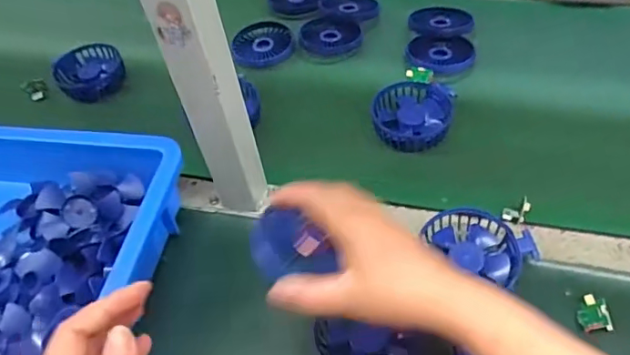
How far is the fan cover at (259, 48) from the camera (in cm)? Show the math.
Edge pixels: (231, 44), (294, 44)
Physical span ≈ 8.7 cm
Span in pixels = 294 − 231 = 63 px
Focal length ≈ 530 px
Depth = focal length × physical span / span in pixels = 530 × 8.7 / 63 = 73.2 cm
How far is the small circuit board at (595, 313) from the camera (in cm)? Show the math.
Edge pixels: (589, 293), (589, 332)
Physical span ≈ 3.3 cm
Span in pixels = 332 − 293 = 39 px
Depth = focal length × physical span / span in pixels = 530 × 3.3 / 39 = 44.8 cm
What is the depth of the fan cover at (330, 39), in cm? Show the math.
Edge pixels: (298, 39), (363, 39)
Physical span ≈ 8.8 cm
Span in pixels = 363 − 298 = 65 px
Depth = focal length × physical span / span in pixels = 530 × 8.8 / 65 = 71.8 cm
